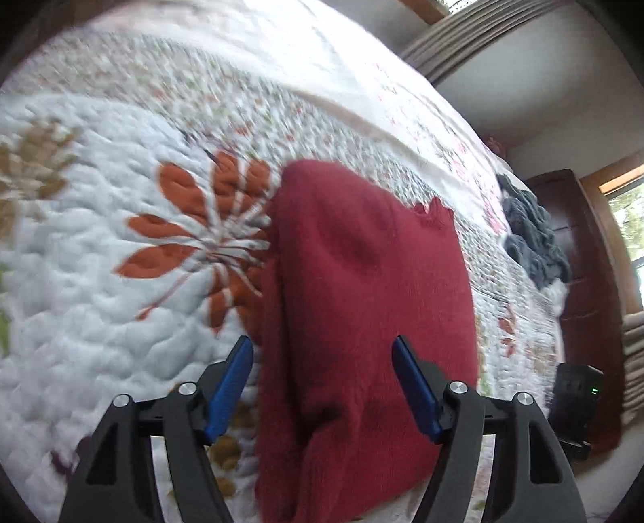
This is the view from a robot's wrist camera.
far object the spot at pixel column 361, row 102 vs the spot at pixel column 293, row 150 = spot at pixel column 361, row 102
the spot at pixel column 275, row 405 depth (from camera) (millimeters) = 125
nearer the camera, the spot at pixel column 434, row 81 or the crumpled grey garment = crumpled grey garment
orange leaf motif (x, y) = column 201, row 241
